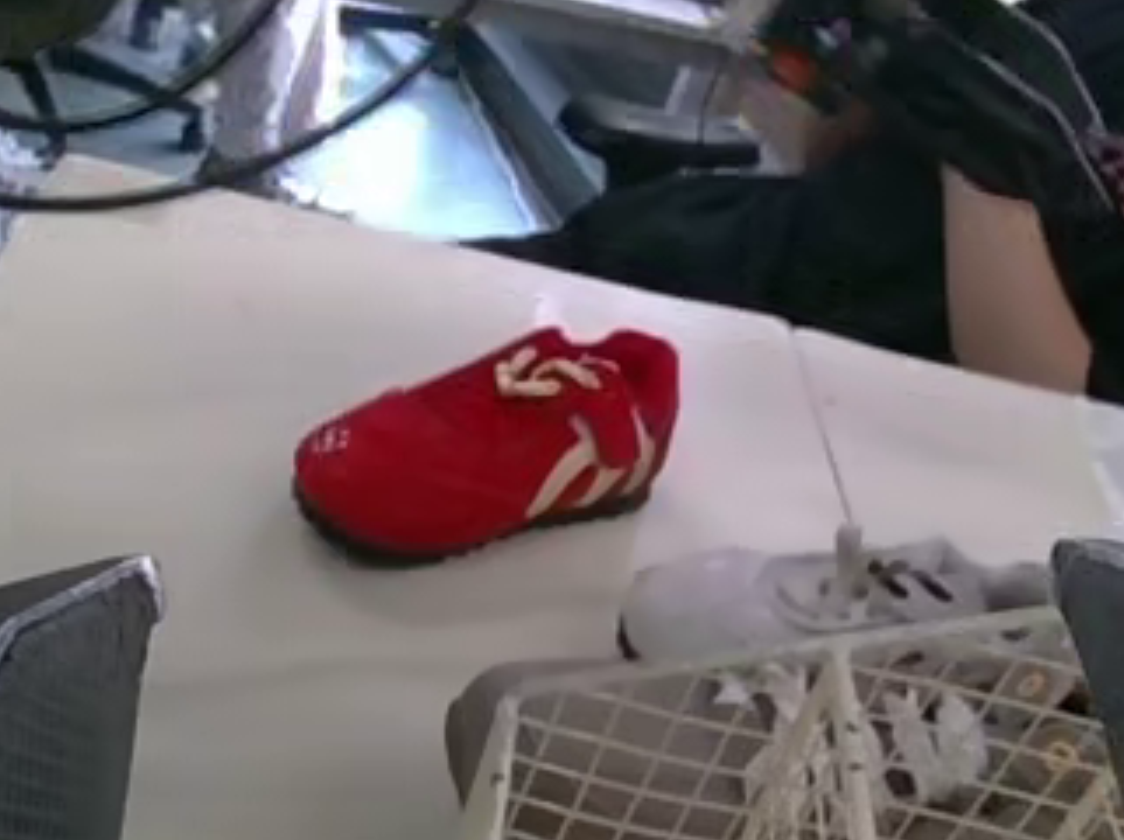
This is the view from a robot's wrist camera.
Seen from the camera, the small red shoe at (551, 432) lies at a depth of 0.508 metres.
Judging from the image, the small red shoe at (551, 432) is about 0.155 metres long.
